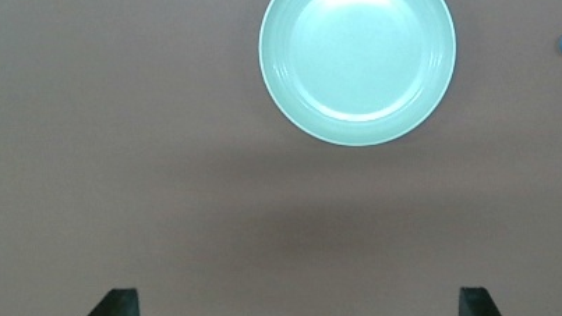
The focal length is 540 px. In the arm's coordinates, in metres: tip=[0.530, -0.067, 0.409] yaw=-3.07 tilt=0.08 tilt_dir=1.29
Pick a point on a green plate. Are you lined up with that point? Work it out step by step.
Green plate: pixel (356, 36)
Going straight down, the gripper lands at: (335, 91)
Gap right in the picture ≈ 0.023 m
Gap up in the picture ≈ 0.056 m
Picture right, in the arm's axes = (cos(yaw), sin(yaw)) = (cos(-3.07), sin(-3.07)) = (-0.997, -0.072)
Picture up, in the arm's axes = (-sin(yaw), cos(yaw)) = (0.072, -0.997)
Move = gap right * picture right + gap up * picture up = 0.023 * (-0.997, -0.072) + 0.056 * (0.072, -0.997) = (-0.019, -0.057) m
Goal = tip + move = (0.530, -0.067) + (-0.019, -0.057) = (0.511, -0.124) m
Length of the move = sqrt((-0.019)^2 + (-0.057)^2) = 0.060 m
Lined up (within 0.02 m)? 0.060 >= 0.02, so no
